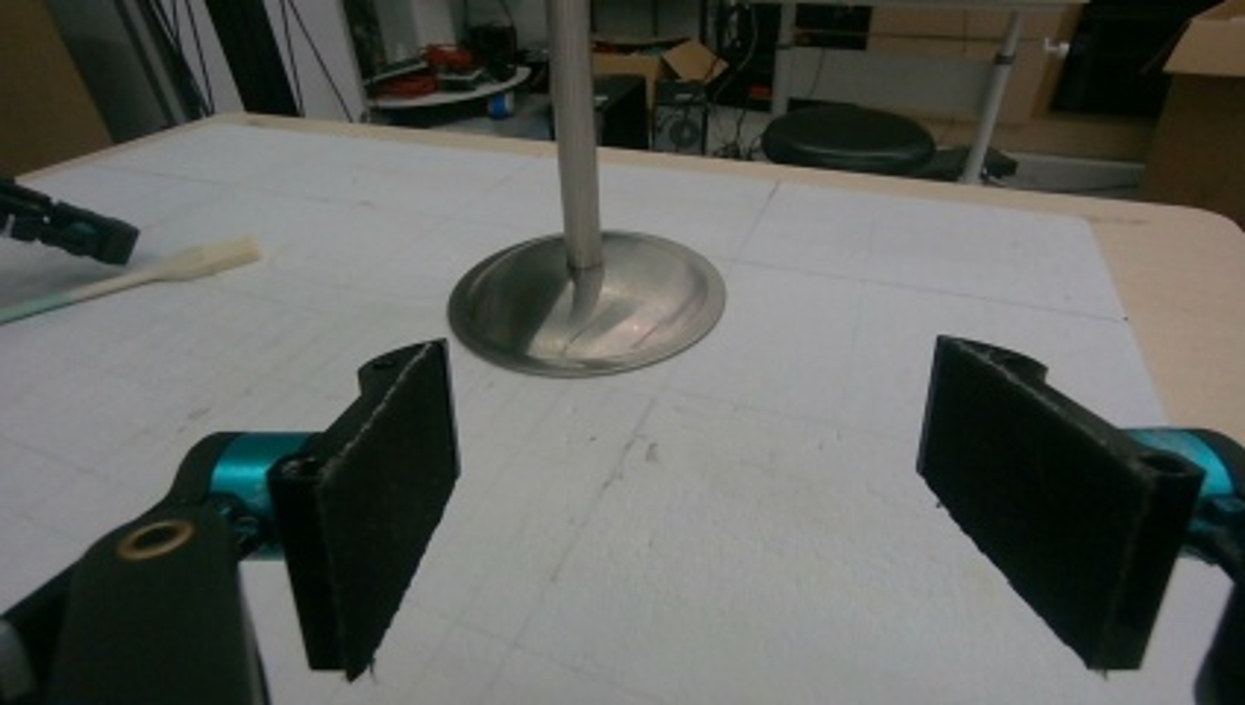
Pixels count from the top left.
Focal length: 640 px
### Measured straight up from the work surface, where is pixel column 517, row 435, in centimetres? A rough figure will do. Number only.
0

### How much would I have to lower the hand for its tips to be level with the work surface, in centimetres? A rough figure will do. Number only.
10

